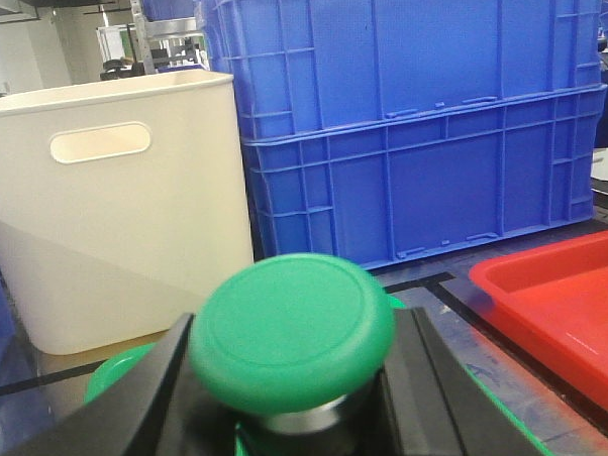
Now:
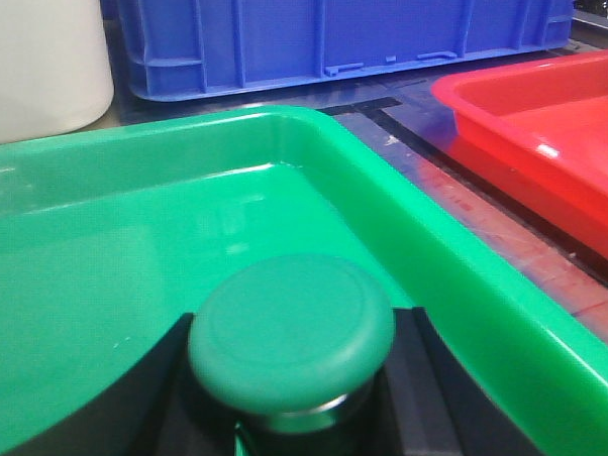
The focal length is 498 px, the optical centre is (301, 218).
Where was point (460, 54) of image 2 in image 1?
[500, 234]
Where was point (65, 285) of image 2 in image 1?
hidden
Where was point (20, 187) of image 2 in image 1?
hidden
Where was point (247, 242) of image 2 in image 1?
hidden
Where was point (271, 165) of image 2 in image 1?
hidden
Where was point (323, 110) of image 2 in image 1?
[395, 285]
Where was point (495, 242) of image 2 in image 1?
[513, 387]
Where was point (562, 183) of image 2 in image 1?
[552, 346]
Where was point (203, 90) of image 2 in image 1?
hidden
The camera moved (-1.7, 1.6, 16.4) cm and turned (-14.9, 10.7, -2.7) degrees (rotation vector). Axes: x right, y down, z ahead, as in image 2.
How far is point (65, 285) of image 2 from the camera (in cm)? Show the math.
Same point in image 1: hidden, so can't triangulate
Depth by eye ≈ 21.9 cm
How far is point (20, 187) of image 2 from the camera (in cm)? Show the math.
Same point in image 1: hidden, so can't triangulate
Depth by eye ≈ 25.3 cm
